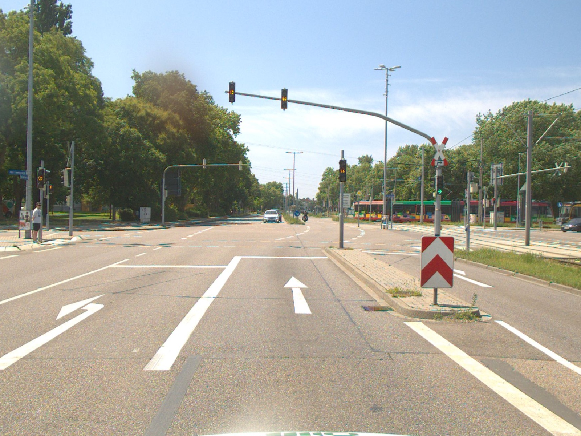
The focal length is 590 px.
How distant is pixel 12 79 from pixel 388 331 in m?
44.5

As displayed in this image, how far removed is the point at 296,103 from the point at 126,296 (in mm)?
17054

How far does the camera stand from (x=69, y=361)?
5934 millimetres

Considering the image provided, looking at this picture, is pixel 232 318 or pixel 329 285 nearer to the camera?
pixel 232 318

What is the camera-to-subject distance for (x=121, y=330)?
7.42 m

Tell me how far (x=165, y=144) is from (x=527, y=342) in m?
51.5

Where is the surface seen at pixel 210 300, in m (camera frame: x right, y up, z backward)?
(-1.35, -1.33, -9.86)

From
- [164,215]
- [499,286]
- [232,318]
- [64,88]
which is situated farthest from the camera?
[164,215]

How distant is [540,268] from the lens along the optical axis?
15.9 m

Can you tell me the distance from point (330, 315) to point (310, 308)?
643 mm

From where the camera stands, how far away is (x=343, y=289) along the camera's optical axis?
11530 mm

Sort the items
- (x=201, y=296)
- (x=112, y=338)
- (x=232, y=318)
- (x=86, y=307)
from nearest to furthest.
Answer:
1. (x=112, y=338)
2. (x=232, y=318)
3. (x=86, y=307)
4. (x=201, y=296)

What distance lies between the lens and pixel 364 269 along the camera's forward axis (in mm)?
14228

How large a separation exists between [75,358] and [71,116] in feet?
187

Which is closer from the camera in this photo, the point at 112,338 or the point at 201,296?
the point at 112,338

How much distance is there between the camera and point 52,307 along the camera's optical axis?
909cm

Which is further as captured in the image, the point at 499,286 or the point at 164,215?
the point at 164,215

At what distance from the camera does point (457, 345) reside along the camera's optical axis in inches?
269

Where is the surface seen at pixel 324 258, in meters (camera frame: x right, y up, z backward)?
(1.07, -1.23, -18.55)

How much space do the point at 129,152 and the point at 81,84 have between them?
7057 mm

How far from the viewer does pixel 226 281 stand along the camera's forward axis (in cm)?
1253

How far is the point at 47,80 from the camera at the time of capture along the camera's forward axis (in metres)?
45.9

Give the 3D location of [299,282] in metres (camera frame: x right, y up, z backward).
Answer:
(0.18, -1.30, -12.48)
